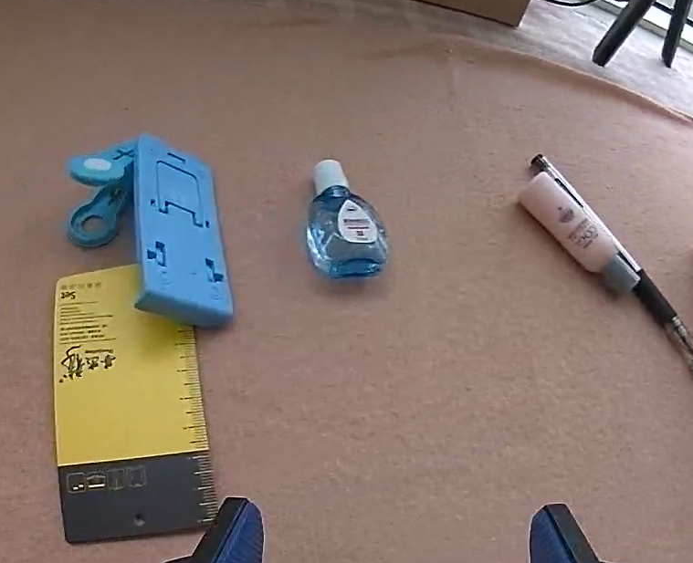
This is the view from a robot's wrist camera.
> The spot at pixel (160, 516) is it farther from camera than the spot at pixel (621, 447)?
No.
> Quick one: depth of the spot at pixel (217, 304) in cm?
The spot at pixel (217, 304) has a depth from the camera of 18.8 cm.
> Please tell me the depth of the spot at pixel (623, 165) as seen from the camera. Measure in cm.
As far as I can tell, the spot at pixel (623, 165) is 32.8 cm from the camera.
